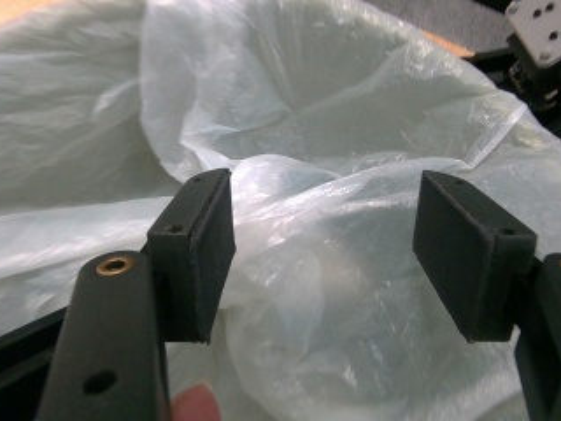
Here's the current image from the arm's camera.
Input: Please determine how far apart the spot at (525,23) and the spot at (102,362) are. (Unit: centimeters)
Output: About 27.2 cm.
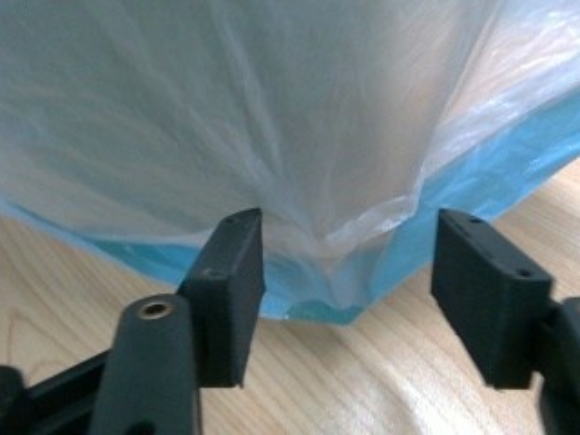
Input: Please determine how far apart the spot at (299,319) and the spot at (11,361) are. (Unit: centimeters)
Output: About 11.1 cm.
